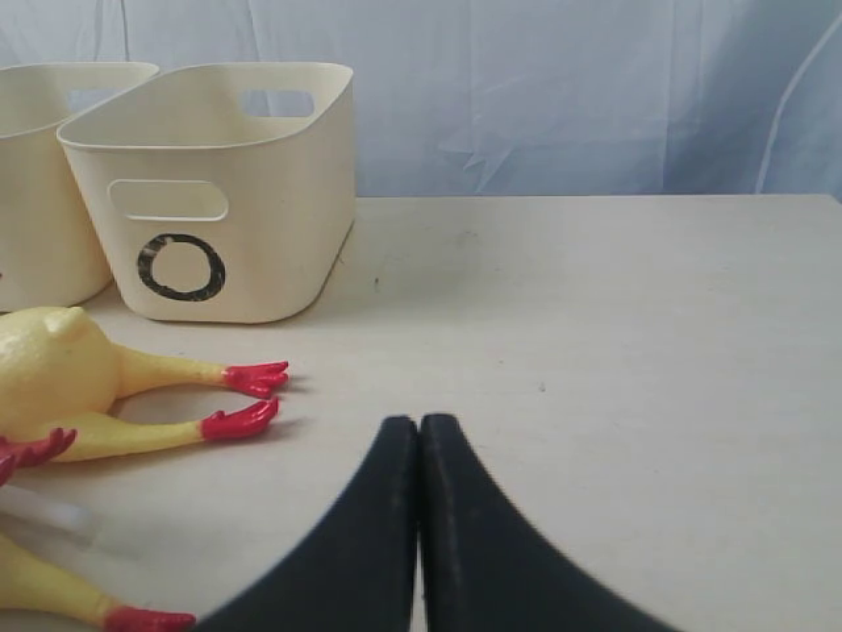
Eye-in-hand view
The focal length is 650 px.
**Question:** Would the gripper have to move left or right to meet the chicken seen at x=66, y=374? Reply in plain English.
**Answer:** It's left for the chicken seen at x=66, y=374.

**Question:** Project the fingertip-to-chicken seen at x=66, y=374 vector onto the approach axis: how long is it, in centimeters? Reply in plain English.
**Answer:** 22.5 cm more.

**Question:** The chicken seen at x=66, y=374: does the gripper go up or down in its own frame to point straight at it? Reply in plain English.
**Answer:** Move the gripper down.

